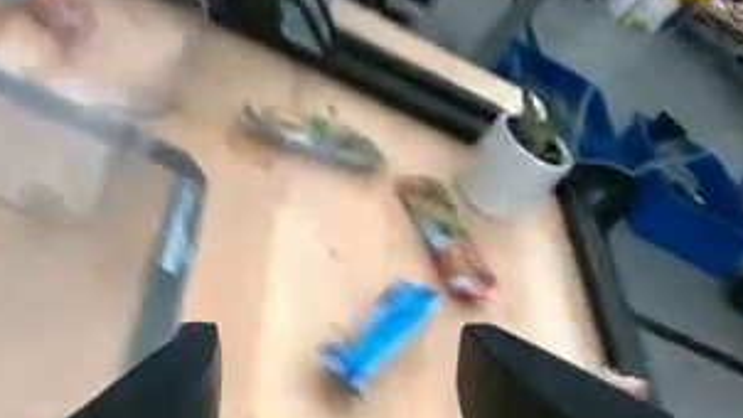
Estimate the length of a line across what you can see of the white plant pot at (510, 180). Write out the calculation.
True size ≈ 8.0 cm
Edge pixels: (472, 152), (553, 195)
Size in the image = √((553 - 472)² + (195 - 152)²) = 92 px
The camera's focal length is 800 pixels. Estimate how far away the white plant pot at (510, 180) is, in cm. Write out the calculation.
Depth = focal length · true size / size in the image = 800 · 8.0 / 92 = 69.6 cm
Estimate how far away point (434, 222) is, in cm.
65.1
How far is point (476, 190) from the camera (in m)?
0.722
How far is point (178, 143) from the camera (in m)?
0.597
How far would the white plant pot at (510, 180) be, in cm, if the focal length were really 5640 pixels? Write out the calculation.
Depth = focal length · true size / size in the image = 5640 · 8.0 / 92 = 490.4 cm
